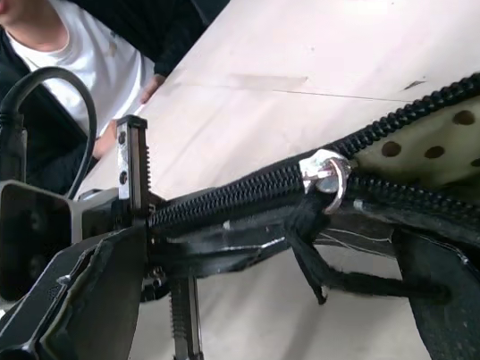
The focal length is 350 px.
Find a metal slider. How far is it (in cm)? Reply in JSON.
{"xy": [325, 169], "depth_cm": 7.7}
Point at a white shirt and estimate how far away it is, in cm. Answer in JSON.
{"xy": [113, 70], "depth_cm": 84.5}
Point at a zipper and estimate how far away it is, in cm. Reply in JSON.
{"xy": [276, 184], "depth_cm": 8.6}
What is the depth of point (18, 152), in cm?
13.6
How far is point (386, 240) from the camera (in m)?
0.087
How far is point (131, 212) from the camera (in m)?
0.140
